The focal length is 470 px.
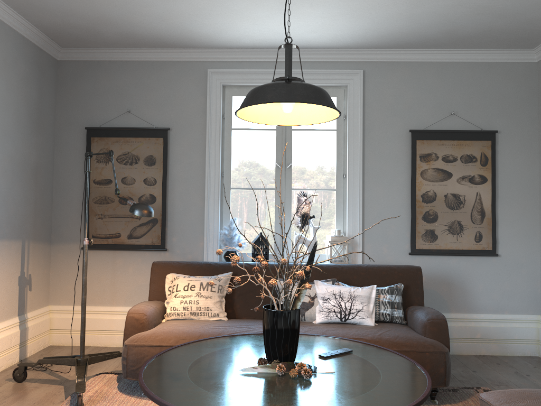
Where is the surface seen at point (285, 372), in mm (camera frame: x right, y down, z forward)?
(67, 767, 2085)

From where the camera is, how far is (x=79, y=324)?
14.0 ft

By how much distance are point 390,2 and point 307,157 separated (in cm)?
153

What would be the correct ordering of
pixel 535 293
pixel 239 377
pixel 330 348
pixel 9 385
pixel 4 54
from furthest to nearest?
pixel 535 293
pixel 4 54
pixel 9 385
pixel 330 348
pixel 239 377

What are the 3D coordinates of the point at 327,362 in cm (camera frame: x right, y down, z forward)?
(27, 78, 224)

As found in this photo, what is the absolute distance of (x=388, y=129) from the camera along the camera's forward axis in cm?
431

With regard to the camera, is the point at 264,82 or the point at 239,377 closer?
the point at 239,377

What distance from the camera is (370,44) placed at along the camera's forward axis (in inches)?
164

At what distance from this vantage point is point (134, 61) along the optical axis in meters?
4.41

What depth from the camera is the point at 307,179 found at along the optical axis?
4.36 m

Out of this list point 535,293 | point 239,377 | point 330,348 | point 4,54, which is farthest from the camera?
point 535,293

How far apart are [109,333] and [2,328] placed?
93 cm

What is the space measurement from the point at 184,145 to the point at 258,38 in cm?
117

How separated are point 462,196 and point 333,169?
1177mm

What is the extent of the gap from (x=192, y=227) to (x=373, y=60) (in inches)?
89.7

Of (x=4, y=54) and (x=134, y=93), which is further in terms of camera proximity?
(x=134, y=93)

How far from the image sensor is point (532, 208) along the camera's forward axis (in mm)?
4238

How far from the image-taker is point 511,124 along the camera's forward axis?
4.28 metres

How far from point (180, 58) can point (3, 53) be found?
4.76ft

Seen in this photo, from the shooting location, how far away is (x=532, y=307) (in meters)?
4.20

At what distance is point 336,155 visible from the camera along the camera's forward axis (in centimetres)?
436

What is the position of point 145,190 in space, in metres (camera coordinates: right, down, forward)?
(-1.15, -0.09, 4.31)
